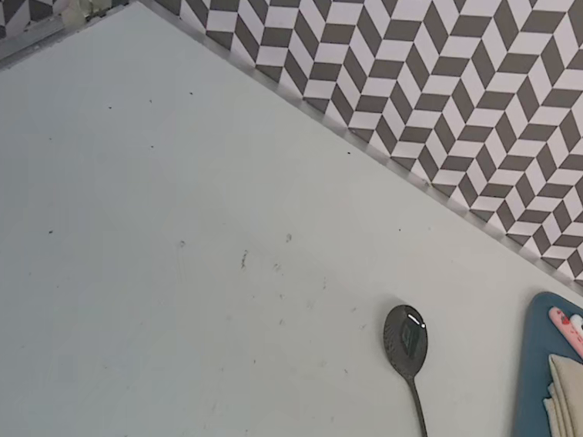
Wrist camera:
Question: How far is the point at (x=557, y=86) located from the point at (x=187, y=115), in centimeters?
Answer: 32.5 cm

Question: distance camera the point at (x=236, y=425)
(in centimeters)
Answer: 36.0 cm

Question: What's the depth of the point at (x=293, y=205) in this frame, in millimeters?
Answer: 475 mm

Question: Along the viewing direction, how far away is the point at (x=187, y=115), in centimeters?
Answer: 50.6 cm

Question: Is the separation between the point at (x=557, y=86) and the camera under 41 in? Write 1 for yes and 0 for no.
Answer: 1

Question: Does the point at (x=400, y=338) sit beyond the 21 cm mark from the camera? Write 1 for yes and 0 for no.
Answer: 1

